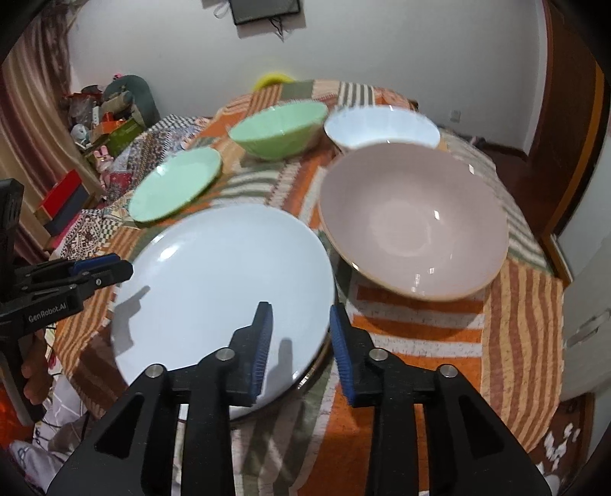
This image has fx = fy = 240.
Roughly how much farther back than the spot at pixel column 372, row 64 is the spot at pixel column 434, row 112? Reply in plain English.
Roughly 7.1 inches.

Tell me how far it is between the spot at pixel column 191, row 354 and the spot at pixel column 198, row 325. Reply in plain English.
The distance is about 1.0 inches.

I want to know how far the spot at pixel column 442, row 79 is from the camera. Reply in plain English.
Roughly 40.3 inches.

